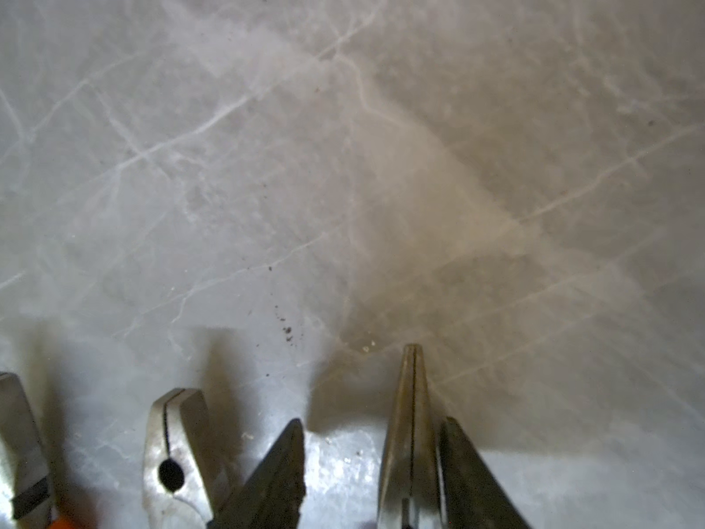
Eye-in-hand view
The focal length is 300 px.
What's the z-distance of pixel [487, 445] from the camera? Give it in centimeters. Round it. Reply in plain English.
Pixel [487, 445] has a depth from the camera of 9 centimeters.
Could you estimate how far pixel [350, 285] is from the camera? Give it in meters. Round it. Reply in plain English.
The distance from the camera to pixel [350, 285] is 0.09 meters.
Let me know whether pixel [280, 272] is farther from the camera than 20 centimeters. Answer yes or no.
No
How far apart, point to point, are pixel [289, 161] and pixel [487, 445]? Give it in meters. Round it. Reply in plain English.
As the crow flies, pixel [289, 161] to pixel [487, 445] is 0.10 meters.
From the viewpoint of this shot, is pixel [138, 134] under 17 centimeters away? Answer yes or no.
Yes
